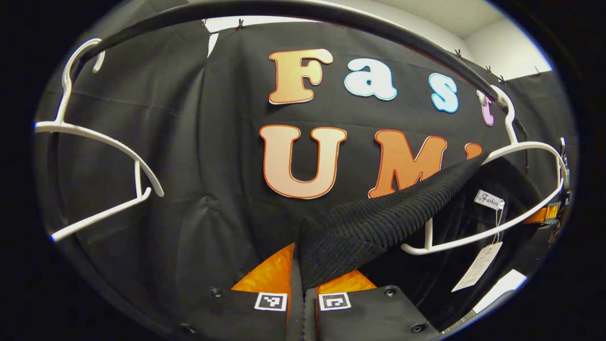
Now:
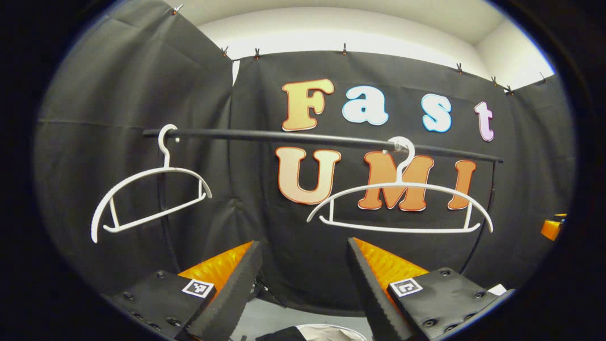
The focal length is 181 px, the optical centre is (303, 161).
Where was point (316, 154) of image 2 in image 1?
[315, 132]
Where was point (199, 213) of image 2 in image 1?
[161, 218]
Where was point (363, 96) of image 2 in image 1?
[367, 68]
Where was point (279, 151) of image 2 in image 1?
[264, 131]
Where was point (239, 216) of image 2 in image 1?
[215, 219]
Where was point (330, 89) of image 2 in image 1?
[329, 59]
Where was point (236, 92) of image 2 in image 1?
[211, 64]
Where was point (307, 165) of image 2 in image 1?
[303, 147]
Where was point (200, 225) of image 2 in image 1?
[165, 233]
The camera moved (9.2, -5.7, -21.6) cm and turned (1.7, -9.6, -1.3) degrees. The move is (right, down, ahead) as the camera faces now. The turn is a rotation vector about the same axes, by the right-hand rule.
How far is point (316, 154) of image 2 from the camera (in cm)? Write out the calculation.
Same point in image 1: (315, 132)
Lens distortion: small
With the camera's turn undone = (315, 132) rotated by (-1.7, 9.6, 1.3) degrees = (347, 137)
Parallax in x = 347 - 316 = 31 px
Pixels from centre = 347 - 303 = 44 px
Depth = (focal length * move right - pixels from centre * move ahead) / parallax = (181 * 9.2 - 44 * (-21.6)) / 31 = (1665.2 - (-950.4)) / 31 = 2615.6 / 31 = 84.4 cm
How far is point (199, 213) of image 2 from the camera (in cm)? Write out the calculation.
Same point in image 1: (161, 218)
Lens distortion: too large to triangulate
Depth ~ 73.5 cm
